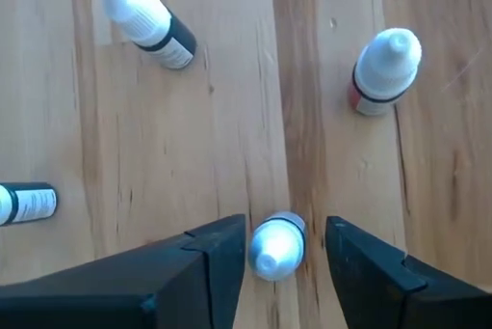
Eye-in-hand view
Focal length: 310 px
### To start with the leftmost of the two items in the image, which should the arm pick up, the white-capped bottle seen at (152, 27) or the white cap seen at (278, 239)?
The white-capped bottle

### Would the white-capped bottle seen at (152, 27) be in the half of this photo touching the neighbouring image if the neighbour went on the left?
Yes

